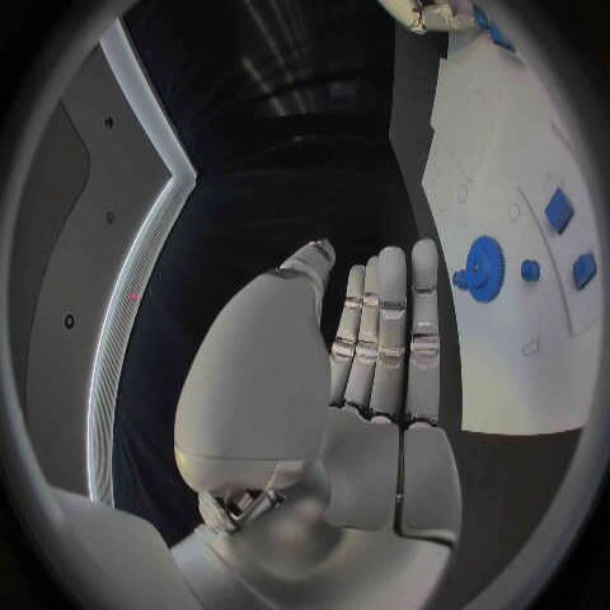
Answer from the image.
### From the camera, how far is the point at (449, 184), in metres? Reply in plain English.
From the lens, the point at (449, 184) is about 0.200 metres away.

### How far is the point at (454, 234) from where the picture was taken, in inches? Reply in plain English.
Measured from the camera, the point at (454, 234) is 8.1 inches away.

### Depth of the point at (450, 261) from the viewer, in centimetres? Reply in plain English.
In this image, the depth of the point at (450, 261) is roughly 22.3 centimetres.

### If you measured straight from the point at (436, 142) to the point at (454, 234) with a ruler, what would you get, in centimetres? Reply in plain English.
From the point at (436, 142) to the point at (454, 234) it is 15.7 centimetres.

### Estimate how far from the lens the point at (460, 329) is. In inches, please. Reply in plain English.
The point at (460, 329) appears at a camera distance of 7.5 inches.

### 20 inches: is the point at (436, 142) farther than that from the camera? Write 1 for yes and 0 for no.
0

